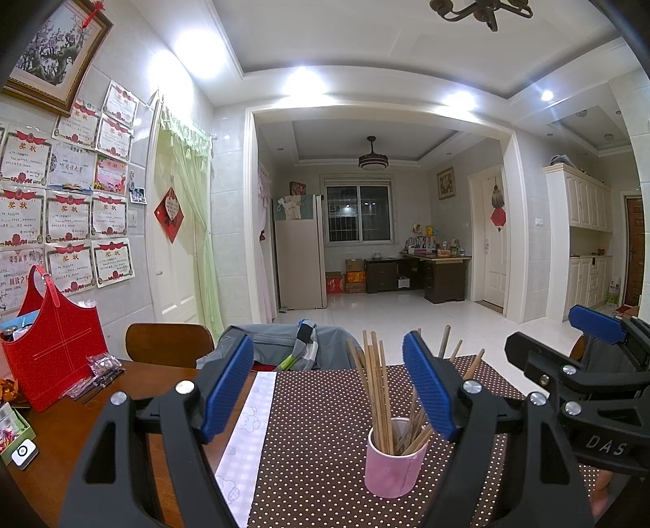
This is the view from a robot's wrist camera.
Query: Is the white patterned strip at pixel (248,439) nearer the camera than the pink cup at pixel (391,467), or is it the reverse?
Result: the pink cup
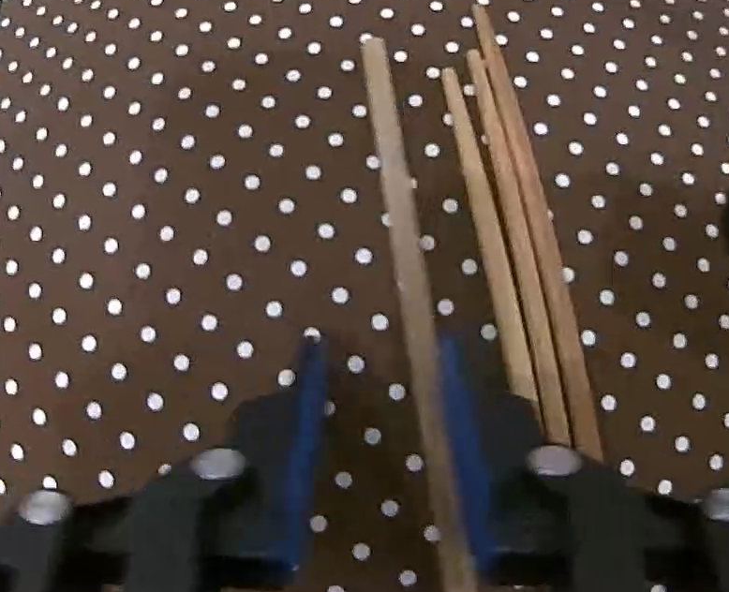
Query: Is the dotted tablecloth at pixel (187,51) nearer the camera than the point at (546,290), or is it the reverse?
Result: the point at (546,290)
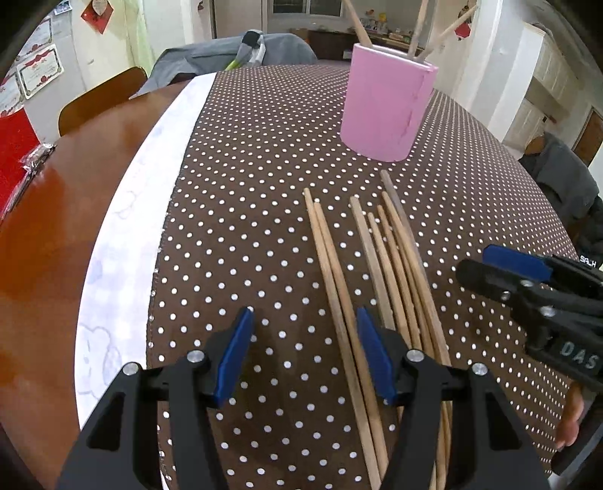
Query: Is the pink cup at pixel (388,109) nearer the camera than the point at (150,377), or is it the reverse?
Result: the point at (150,377)
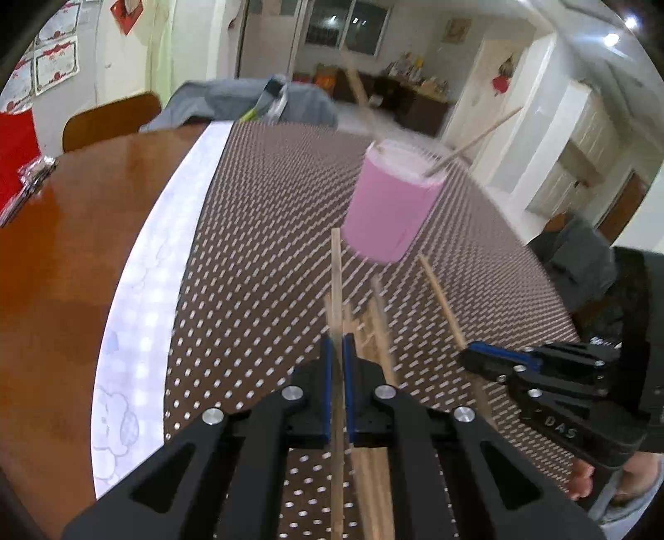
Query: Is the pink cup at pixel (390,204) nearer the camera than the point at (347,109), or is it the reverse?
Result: the pink cup at pixel (390,204)
